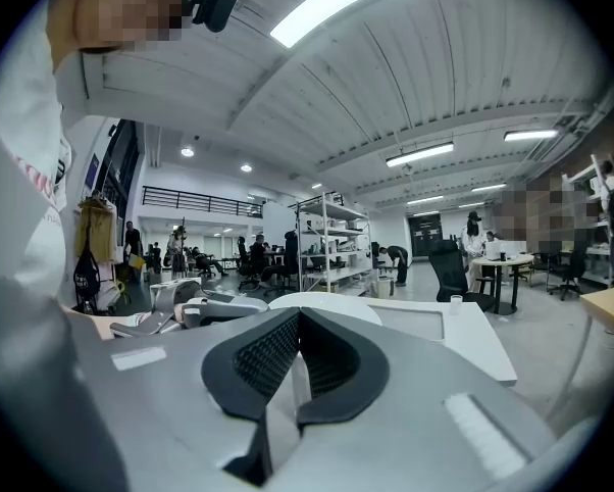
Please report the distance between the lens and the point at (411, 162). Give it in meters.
2.197 meters
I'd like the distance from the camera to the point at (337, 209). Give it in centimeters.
219.9 centimeters
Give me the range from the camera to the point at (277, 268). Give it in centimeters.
227.2 centimeters
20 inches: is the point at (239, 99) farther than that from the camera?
yes
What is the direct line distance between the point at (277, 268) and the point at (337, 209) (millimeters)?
1240 millimeters
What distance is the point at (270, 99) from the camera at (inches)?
43.1 inches
